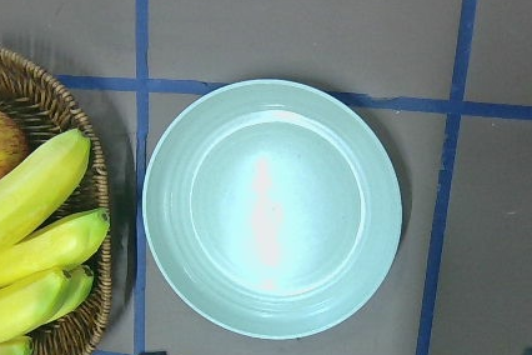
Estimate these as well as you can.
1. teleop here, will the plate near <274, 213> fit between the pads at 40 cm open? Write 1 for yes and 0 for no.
1
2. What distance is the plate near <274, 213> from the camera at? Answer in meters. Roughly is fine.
0.45 m
